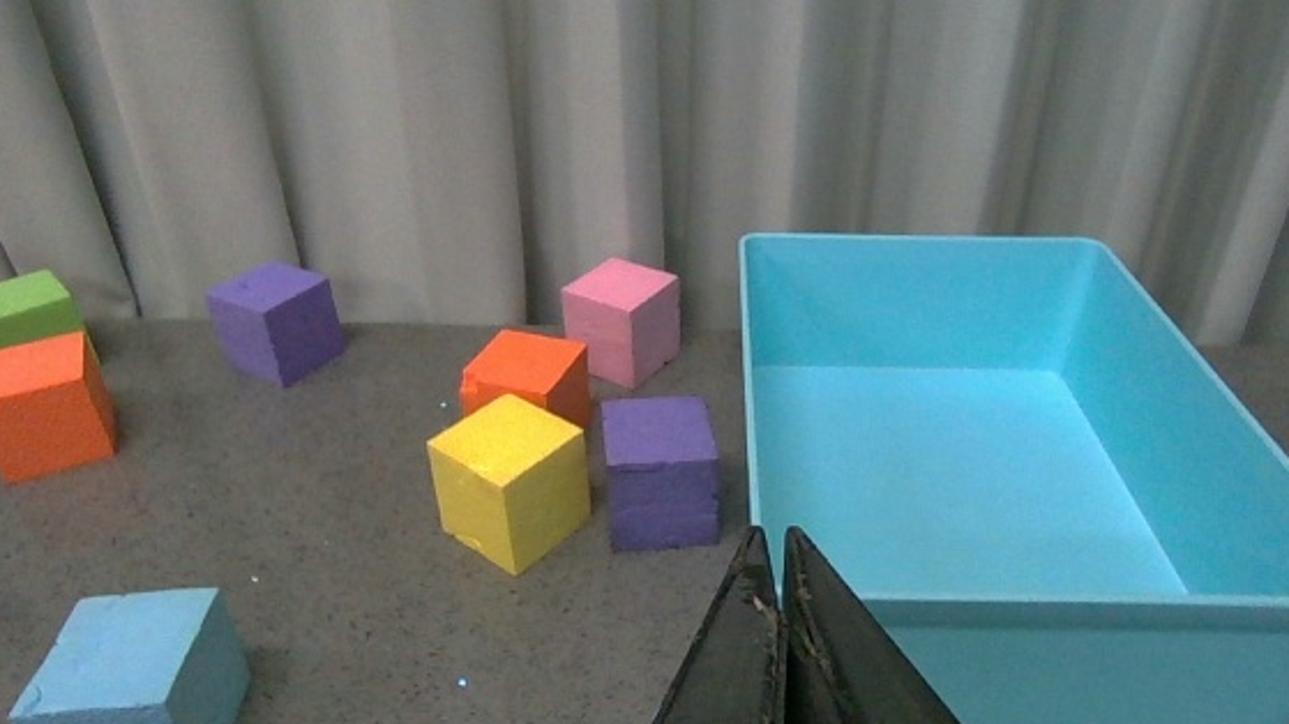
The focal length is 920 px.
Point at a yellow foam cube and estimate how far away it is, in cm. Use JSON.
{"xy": [513, 483], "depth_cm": 45.4}
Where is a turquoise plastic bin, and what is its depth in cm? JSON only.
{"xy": [1084, 543], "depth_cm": 49.9}
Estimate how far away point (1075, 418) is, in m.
0.599
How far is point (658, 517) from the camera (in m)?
0.488
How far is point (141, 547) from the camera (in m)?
0.503
